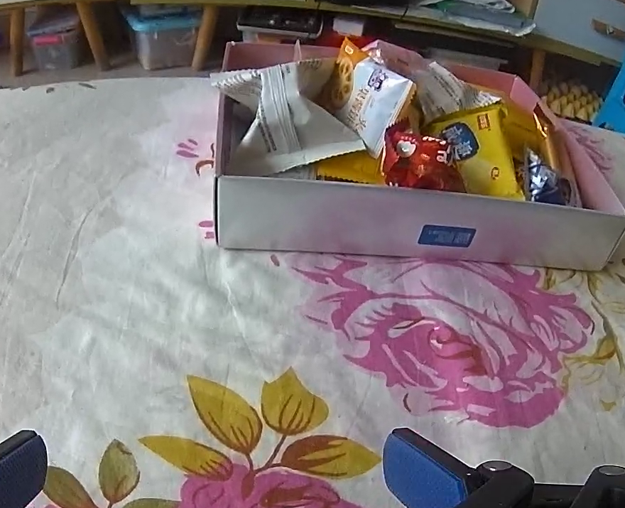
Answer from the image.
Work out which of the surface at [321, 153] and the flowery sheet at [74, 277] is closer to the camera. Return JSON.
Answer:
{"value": "flowery sheet at [74, 277]"}
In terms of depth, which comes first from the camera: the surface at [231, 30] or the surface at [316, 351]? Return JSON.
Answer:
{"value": "surface at [316, 351]"}
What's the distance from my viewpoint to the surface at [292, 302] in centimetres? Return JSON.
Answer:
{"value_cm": 26.3}
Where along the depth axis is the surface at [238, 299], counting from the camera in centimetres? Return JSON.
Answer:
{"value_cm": 25.9}
